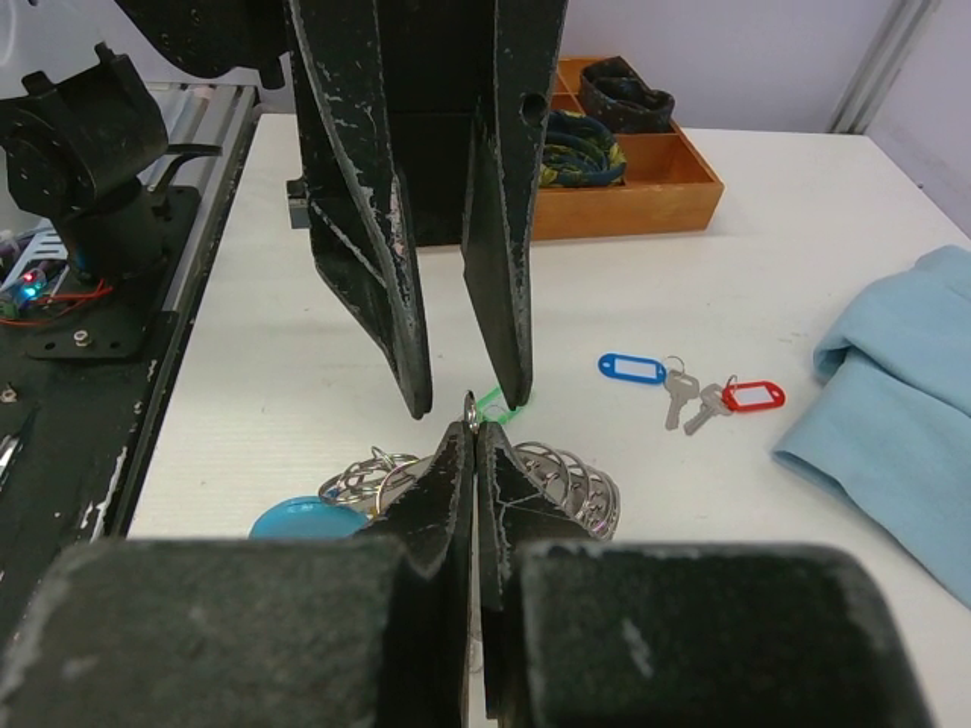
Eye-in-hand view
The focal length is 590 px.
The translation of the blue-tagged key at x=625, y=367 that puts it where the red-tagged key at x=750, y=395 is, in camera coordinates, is 86 mm to the right, 19 mm down and 8 mm back.
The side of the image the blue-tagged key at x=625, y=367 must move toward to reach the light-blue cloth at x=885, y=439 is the right.
